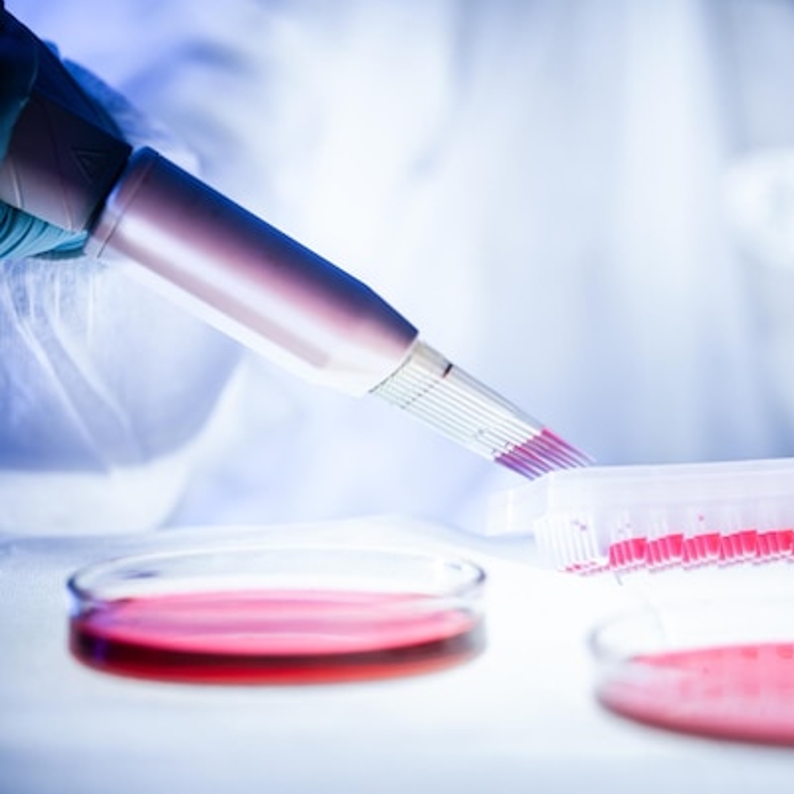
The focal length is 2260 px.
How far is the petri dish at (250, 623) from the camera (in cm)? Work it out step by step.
Edges: (72, 613), (481, 613)
Actual span: about 9.4 cm
Apparent span = 481 - 72 = 409 px
Depth = focal length * actual span / apparent span = 2260 * 9.4 / 409 = 51.9 cm
